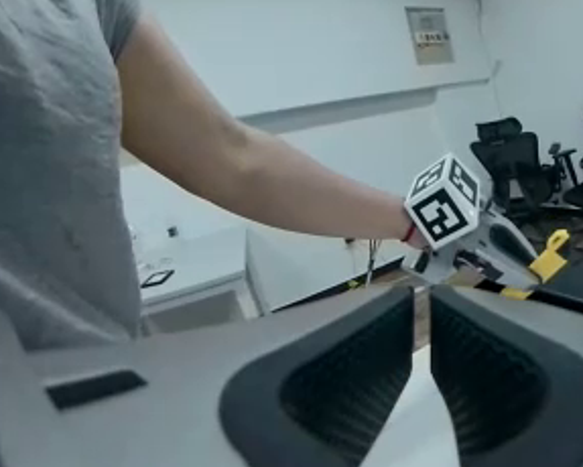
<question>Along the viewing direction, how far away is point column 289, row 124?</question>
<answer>206cm</answer>
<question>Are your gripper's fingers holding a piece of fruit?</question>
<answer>No, they aren't.</answer>
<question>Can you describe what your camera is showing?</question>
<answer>A person in a grey short-sleeved shirt reaches out beside a white cube with black square markers, with my dark gripper fingers in the foreground and a black office chair near a white wall behind.</answer>
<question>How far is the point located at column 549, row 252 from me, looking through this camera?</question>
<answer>28cm</answer>
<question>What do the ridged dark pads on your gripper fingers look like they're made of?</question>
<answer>They look like they're made of black rubber or soft plastic.</answer>
